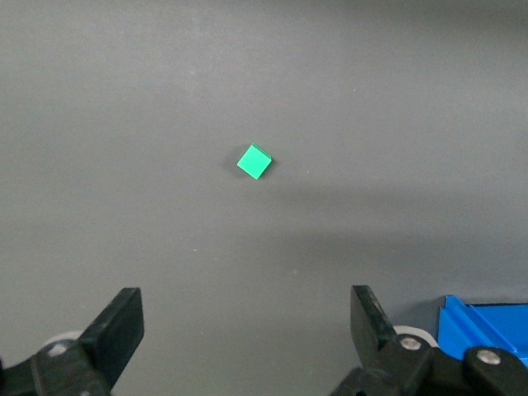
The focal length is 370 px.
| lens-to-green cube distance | 53.3 centimeters |
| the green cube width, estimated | 4.1 centimeters |
